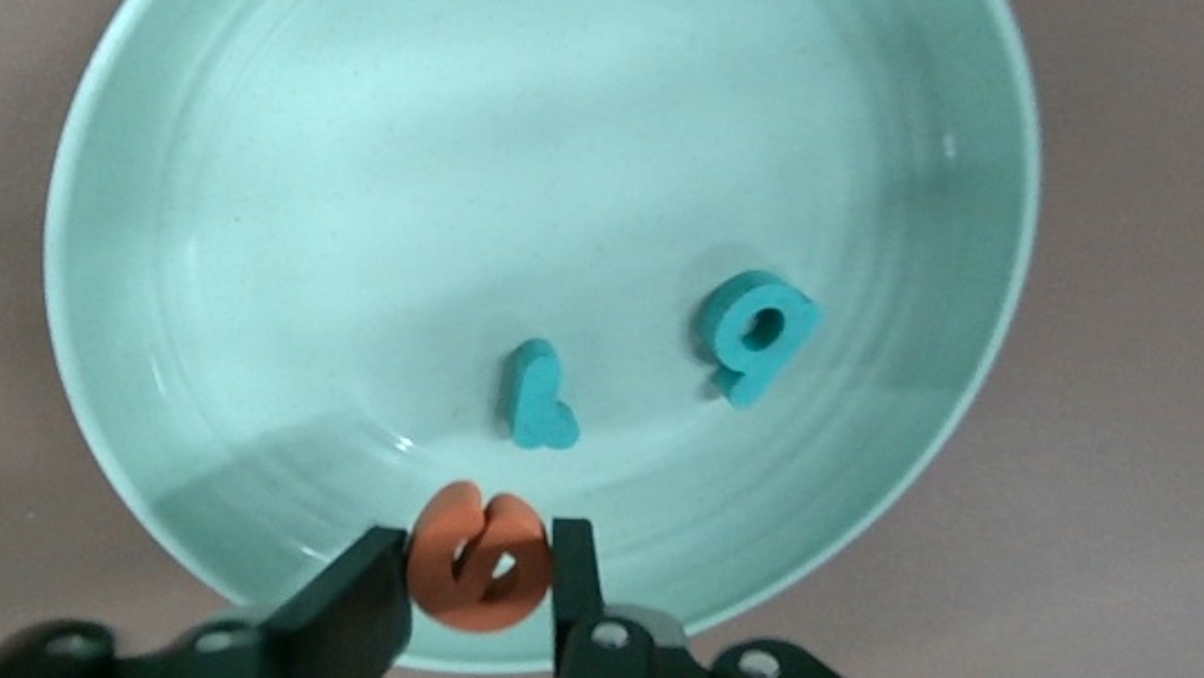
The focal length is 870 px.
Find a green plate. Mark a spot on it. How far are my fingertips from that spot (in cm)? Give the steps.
Where the fingertips would meet: pixel (476, 569), depth ≈ 16.4 cm
Green plate: pixel (262, 50), depth ≈ 16.0 cm
Ahead = object depth - fingertip depth = 16.0 - 16.4 = -0.4 cm
Right of the fingertips ≈ -3.9 cm
Down from the fingertips ≈ -9.8 cm
Total distance = sqrt(ahead^2 + right^2 + down^2) = sqrt((-0.4)^2 + (-3.9)^2 + (-9.8)^2) = 10.6 cm
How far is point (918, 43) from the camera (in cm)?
17.7
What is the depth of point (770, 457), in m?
0.223
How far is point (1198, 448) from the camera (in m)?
0.263
